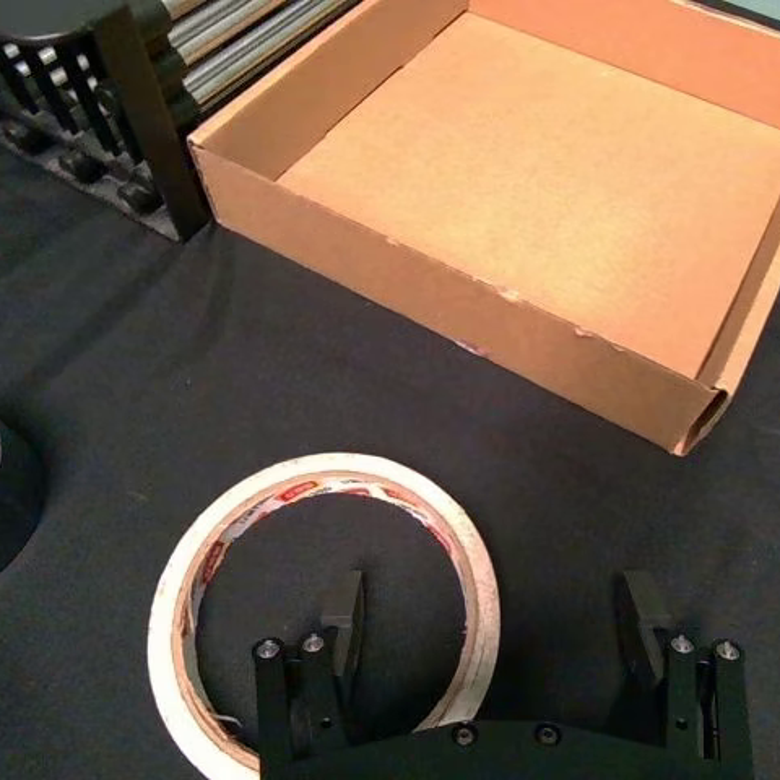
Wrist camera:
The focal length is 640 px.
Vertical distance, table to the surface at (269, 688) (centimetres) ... 4.3
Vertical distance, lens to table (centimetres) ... 18.5
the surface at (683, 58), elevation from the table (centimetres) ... 1.6
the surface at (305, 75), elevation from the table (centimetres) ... 3.3
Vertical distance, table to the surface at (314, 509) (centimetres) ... 0.0
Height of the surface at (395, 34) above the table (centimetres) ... 1.9
